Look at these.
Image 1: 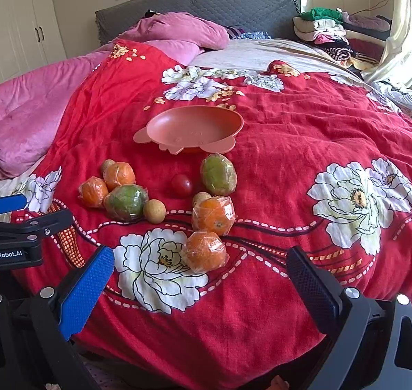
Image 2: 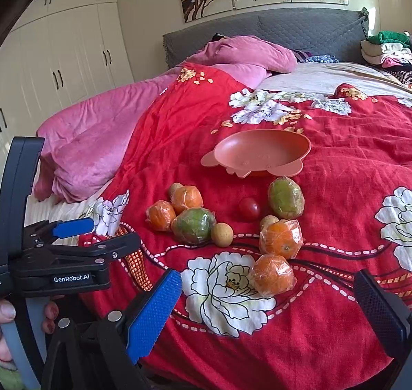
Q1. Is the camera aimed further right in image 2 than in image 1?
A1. no

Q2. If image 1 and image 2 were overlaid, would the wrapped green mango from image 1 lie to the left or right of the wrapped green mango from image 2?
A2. left

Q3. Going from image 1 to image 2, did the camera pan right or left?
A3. left

